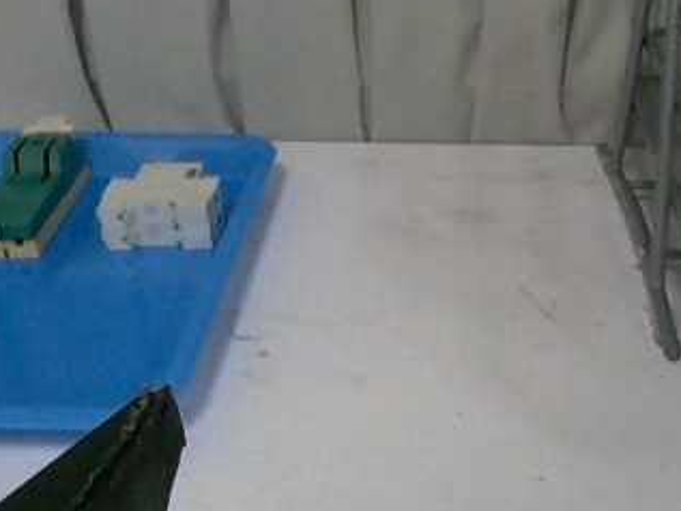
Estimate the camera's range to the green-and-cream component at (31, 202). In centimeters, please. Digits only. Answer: 63.0
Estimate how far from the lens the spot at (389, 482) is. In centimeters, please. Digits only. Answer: 43.6
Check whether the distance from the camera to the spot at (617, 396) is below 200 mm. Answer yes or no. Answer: no
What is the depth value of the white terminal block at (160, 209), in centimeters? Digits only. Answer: 60.9
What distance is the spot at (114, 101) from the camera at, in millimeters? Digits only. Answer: 748
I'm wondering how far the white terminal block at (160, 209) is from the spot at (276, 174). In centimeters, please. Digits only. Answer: 12.8
